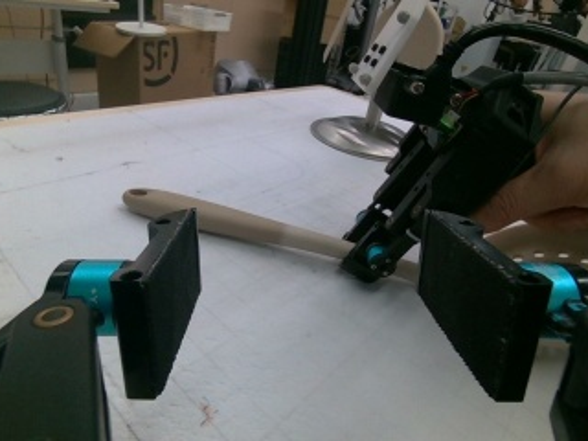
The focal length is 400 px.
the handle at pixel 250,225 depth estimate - 0.268 m.
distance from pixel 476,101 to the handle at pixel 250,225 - 0.150 m.
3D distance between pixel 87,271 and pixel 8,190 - 0.259 m.
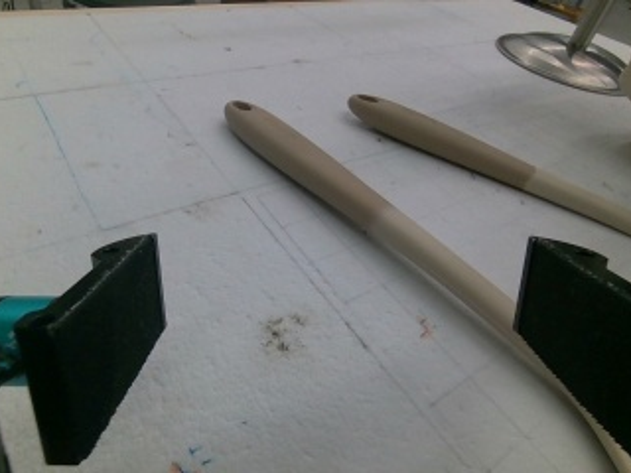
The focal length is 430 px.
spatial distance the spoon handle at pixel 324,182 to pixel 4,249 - 0.132 m.
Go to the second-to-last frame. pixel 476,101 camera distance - 0.200 m.
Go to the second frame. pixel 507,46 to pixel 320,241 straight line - 0.382 m.
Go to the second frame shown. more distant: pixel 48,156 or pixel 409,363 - Pixel 48,156.
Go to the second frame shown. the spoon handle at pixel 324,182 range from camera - 0.200 m.
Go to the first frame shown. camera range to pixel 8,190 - 0.273 m.
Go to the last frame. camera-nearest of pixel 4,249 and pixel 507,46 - Pixel 4,249.
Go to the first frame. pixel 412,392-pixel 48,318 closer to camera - Pixel 48,318.
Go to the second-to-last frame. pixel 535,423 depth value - 0.191 m.
